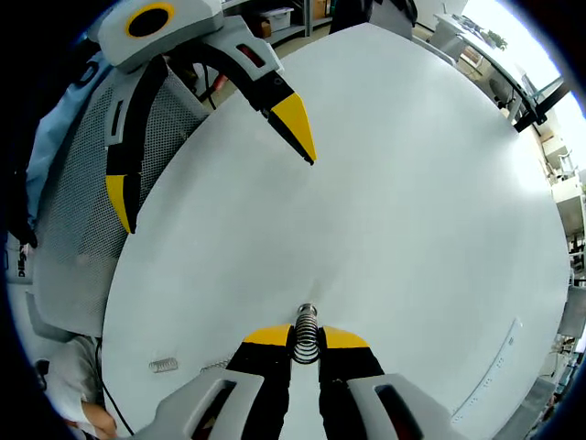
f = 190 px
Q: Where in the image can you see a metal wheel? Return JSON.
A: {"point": null}
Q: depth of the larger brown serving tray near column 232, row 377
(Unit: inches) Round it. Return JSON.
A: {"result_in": null}
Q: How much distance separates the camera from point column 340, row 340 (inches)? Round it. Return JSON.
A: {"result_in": 3}
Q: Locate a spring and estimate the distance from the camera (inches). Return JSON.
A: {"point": [307, 338], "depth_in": 4}
